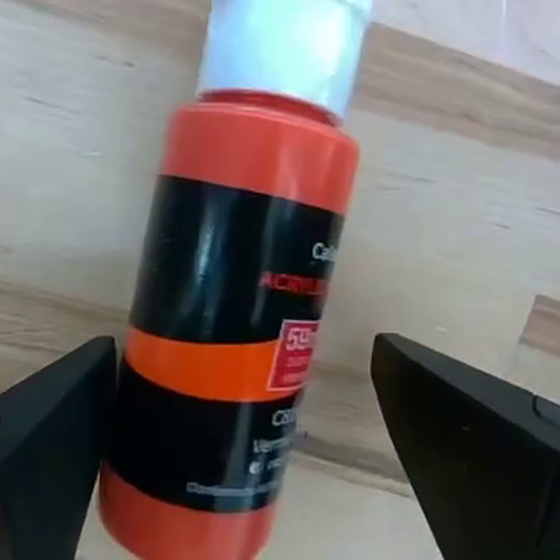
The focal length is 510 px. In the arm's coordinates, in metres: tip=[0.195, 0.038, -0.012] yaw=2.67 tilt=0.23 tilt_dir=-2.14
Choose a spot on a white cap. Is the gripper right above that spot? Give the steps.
White cap: at (282, 56)
Going straight down, the gripper lands at: (261, 364)
Offset right in the picture ~ 0.001 m
Offset up in the picture ~ 0.057 m
Picture right, in the arm's axes = (cos(yaw), sin(yaw)) = (cos(2.67), sin(2.67)) = (-0.891, 0.454)
Picture up, in the arm's axes = (-sin(yaw), cos(yaw)) = (-0.454, -0.891)
Move = offset right * picture right + offset up * picture up = 0.001 * (-0.891, 0.454) + 0.057 * (-0.454, -0.891) = (-0.027, -0.050) m
Target = tip + move = (0.195, 0.038) + (-0.027, -0.050) = (0.168, -0.012) m
Distance to move = sqrt((-0.027)**2 + (-0.050)**2) = 0.057 m
Lined up (within 0.02 m)? 0.057 >= 0.02, so no
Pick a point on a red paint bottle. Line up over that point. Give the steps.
Red paint bottle: at (235, 311)
Going straight down, the gripper lands at: (261, 364)
Offset right in the picture ~ -0.007 m
Offset up in the picture ~ 0.016 m
Picture right, in the arm's axes = (cos(yaw), sin(yaw)) = (cos(2.67), sin(2.67)) = (-0.891, 0.454)
Picture up, in the arm's axes = (-sin(yaw), cos(yaw)) = (-0.454, -0.891)
Move = offset right * picture right + offset up * picture up = -0.007 * (-0.891, 0.454) + 0.016 * (-0.454, -0.891) = (-0.001, -0.017) m
Target = tip + move = (0.195, 0.038) + (-0.001, -0.017) = (0.194, 0.021) m
Distance to move = sqrt((-0.001)**2 + (-0.017)**2) = 0.017 m
Lined up before the move (within 0.02 m)? 0.017 < 0.02, so yes
